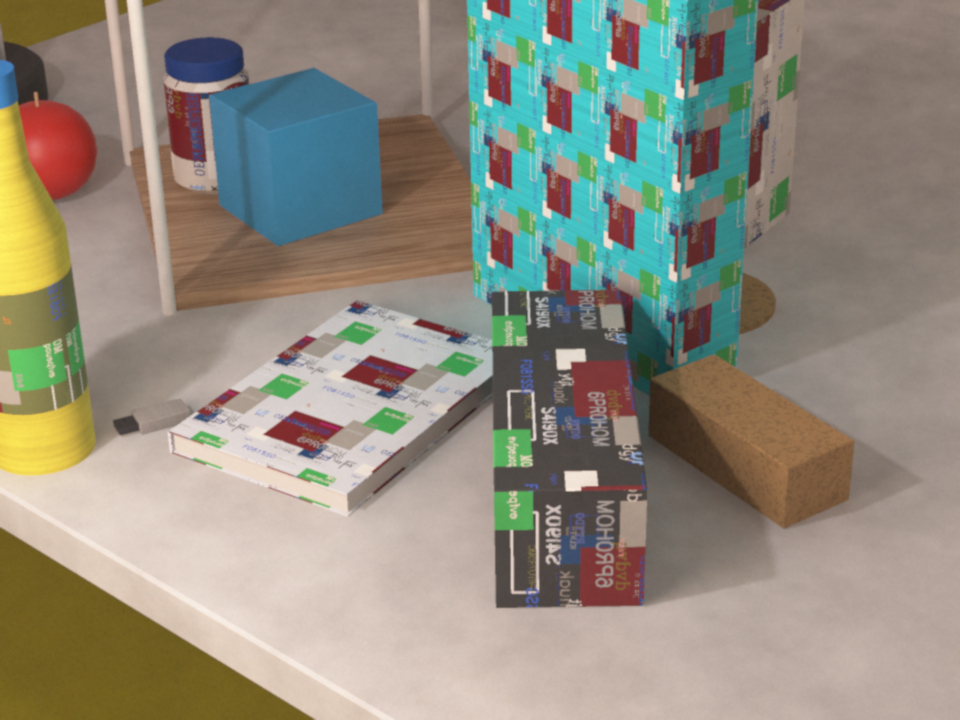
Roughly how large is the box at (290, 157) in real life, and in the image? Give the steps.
Actual size: about 11.6 cm
Edges: (216, 164), (378, 149)
Size in pixels = sqrt((378 - 216)^2 + (164 - 149)^2) = 163 px
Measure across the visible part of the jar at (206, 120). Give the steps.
Actual size: about 11.0 cm
Edges: (206, 37), (206, 193)
Size in pixels = 193 - 37 = 156 px
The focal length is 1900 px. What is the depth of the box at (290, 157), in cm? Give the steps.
Depth = focal length * actual size / size in pixels = 1900 * 11.6 / 163 = 135.2 cm
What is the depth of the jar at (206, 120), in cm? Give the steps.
Depth = focal length * actual size / size in pixels = 1900 * 11.0 / 156 = 134.0 cm
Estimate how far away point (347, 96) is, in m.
1.30
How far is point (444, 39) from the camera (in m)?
1.67
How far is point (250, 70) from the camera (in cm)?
160.9
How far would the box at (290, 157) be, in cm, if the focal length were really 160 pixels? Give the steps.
Depth = focal length * actual size / size in pixels = 160 * 11.6 / 163 = 11.4 cm
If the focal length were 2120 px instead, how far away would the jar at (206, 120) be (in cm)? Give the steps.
Depth = focal length * actual size / size in pixels = 2120 * 11.0 / 156 = 149.5 cm
